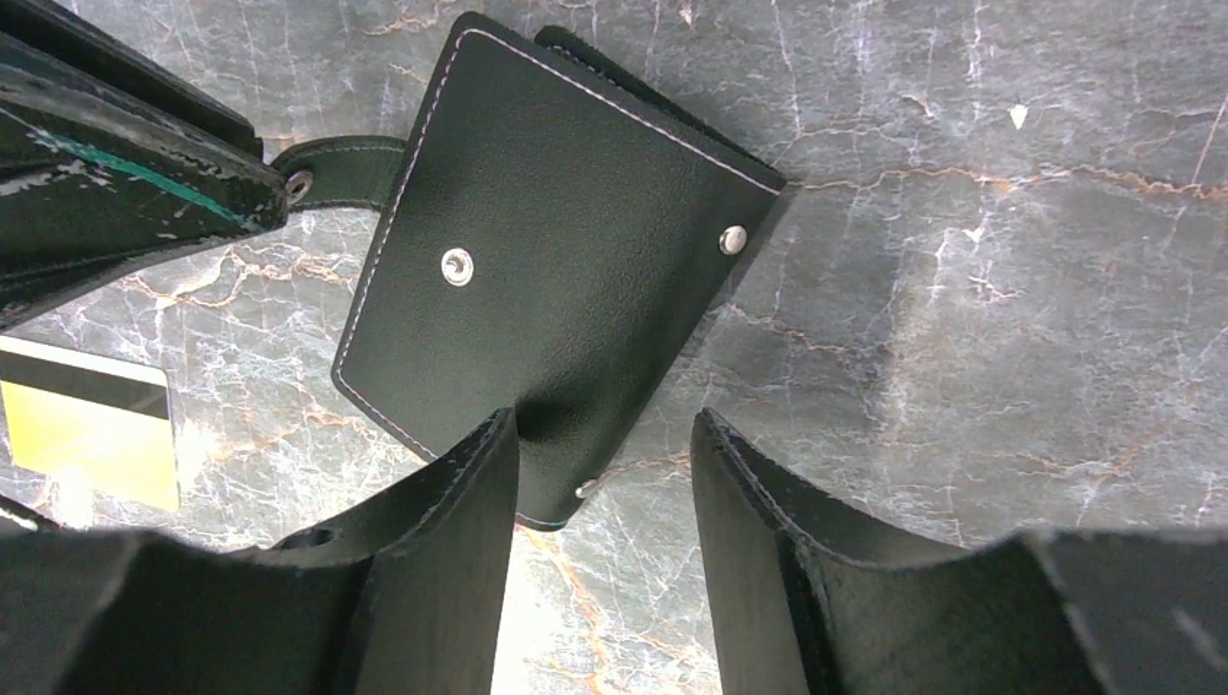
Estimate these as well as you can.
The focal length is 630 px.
Width-wise, the card holder at (x=577, y=206) comes in at 0.078 m.
The image puts the gold credit card at (x=87, y=401) at a depth of 0.227 m.
The distance separating the card holder at (x=577, y=206) and the gold credit card at (x=87, y=401) is roughly 0.212 m.
